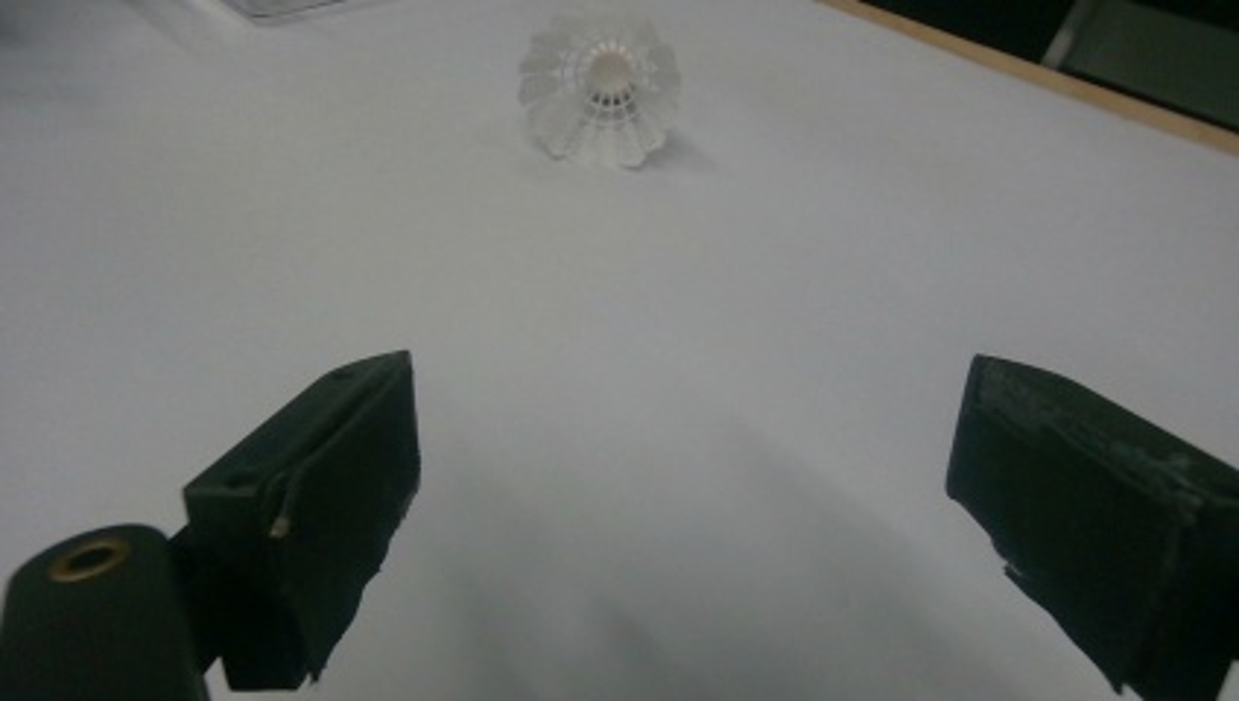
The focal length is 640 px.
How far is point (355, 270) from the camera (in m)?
0.21
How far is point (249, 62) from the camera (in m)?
0.30
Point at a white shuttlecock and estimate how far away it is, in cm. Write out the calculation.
Pixel: (600, 74)
Endpoints: (521, 89), (679, 89)
Apparent size = 679 - 521 = 158 px
True size ≈ 6.4 cm
Depth = focal length * true size / apparent size = 640 * 6.4 / 158 = 25.9 cm
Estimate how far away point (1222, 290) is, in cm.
24.3
